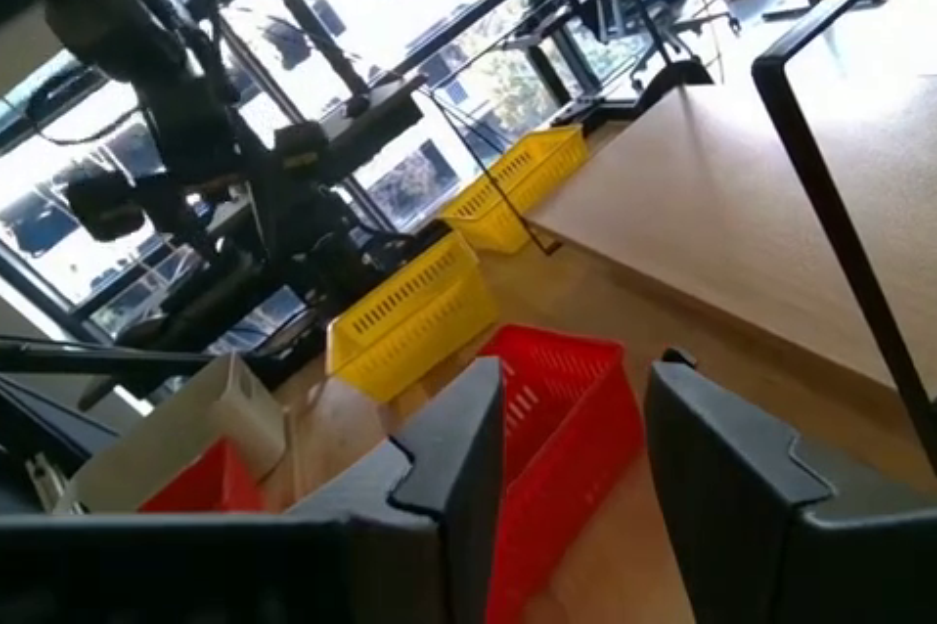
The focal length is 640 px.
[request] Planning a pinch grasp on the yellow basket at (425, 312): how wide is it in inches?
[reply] Measured across, the yellow basket at (425, 312) comes to 5.6 in.
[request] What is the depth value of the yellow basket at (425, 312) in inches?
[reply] The yellow basket at (425, 312) is at a depth of 20.7 in.
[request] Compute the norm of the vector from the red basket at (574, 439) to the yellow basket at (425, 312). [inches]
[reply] The distance from the red basket at (574, 439) to the yellow basket at (425, 312) is 9.9 in.
